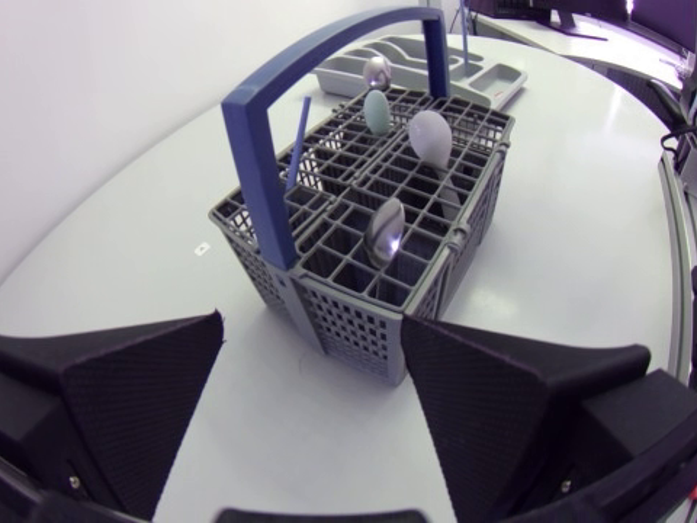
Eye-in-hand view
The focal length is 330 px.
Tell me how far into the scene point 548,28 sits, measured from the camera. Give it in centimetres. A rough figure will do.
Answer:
94 cm
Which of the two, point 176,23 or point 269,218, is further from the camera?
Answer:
point 176,23
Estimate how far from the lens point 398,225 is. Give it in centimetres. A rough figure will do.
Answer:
15 cm
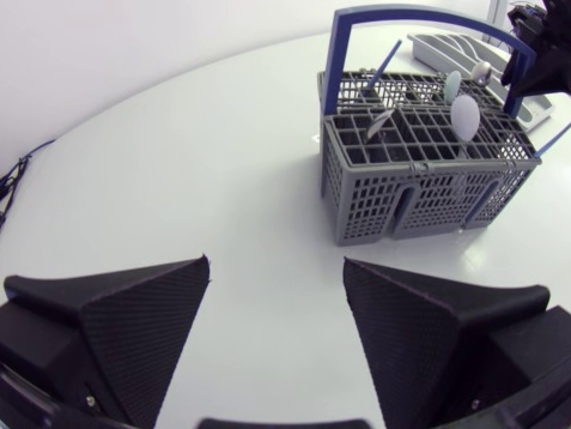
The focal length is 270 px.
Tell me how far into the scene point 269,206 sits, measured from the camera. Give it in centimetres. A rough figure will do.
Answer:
31 cm
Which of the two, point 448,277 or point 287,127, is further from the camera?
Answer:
point 287,127
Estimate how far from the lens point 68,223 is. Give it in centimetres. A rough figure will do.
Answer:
32 cm
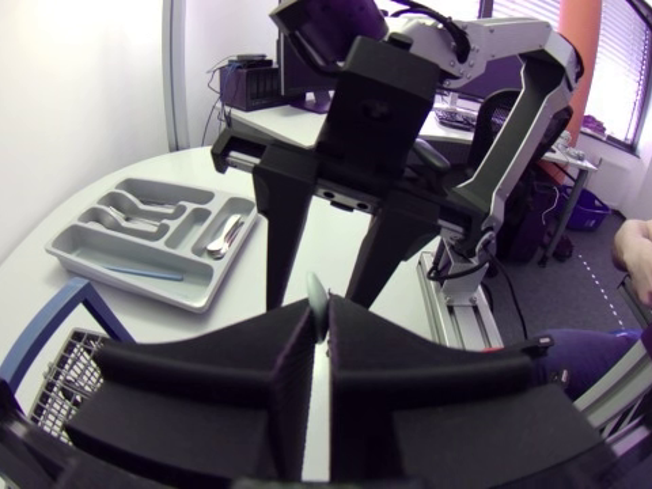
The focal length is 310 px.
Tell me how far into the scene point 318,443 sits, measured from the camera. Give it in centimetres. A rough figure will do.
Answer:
28 cm
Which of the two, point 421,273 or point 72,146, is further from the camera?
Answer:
point 72,146
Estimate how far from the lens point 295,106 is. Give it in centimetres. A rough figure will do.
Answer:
135 cm
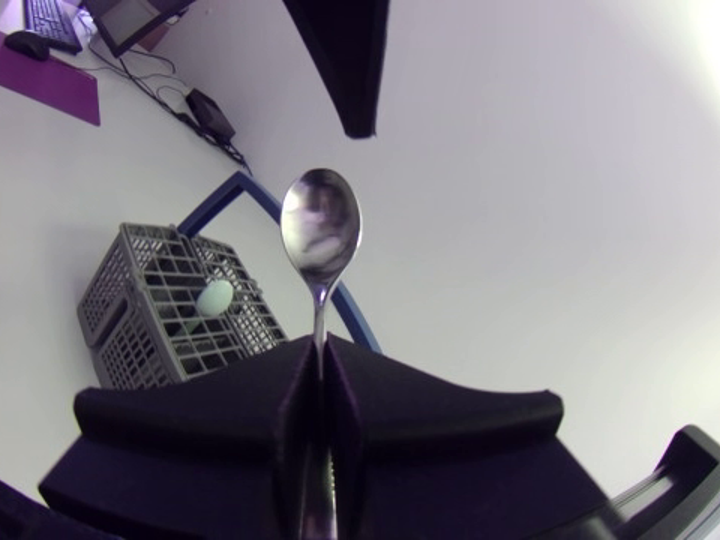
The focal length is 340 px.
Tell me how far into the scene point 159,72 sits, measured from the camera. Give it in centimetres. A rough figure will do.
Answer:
96 cm
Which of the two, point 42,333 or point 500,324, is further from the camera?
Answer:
point 500,324
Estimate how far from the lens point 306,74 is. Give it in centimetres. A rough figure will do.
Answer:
100 cm
